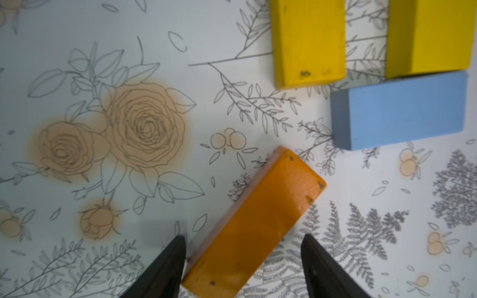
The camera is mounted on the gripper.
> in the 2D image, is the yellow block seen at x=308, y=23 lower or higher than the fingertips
In the 2D image, the yellow block seen at x=308, y=23 appears higher than the fingertips.
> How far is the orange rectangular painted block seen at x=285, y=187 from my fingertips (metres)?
The gap is 0.041 m.
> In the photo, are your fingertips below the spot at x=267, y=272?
No.
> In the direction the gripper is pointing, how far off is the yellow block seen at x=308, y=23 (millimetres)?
Approx. 25 mm.
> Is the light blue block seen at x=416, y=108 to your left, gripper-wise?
no
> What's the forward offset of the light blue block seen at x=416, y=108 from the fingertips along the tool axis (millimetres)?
Estimated 19 mm.
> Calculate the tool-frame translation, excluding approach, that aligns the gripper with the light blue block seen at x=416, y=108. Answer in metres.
You'd move 0.086 m right and 0.067 m up.
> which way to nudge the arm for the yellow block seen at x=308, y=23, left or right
The answer is right.
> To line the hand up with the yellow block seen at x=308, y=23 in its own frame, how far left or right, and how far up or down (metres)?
Move the gripper 0.029 m right and 0.100 m up.
